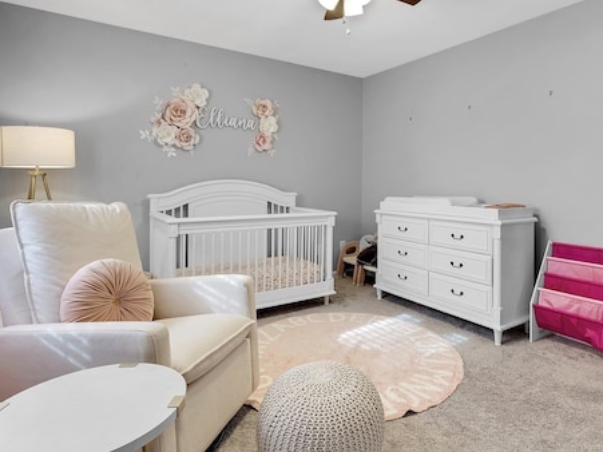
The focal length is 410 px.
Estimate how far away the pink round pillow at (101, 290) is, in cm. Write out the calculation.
Edge pixels: (60, 298), (154, 299)
Actual span ≈ 37.4 cm
Span in pixels = √((154 - 60)² + (299 - 298)²) = 94 px
Depth = focal length · actual span / span in pixels = 410 · 37.4 / 94 = 163.1 cm
